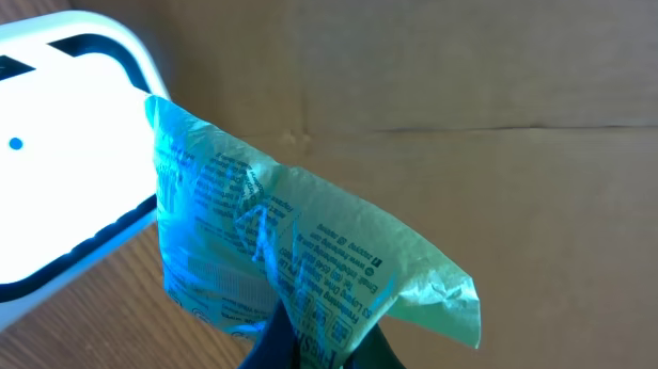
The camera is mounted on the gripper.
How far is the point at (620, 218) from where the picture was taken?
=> 18.9 cm, roughly.
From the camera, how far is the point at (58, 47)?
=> It's 10.9 cm away.
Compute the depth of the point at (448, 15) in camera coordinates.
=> Close to 15.6 cm.
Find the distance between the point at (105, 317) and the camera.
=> 21.5 cm, roughly.
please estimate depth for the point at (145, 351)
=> Around 24.6 cm.
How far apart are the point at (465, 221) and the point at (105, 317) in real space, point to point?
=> I'd say 23.4 cm.
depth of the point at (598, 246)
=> About 20.1 cm from the camera.
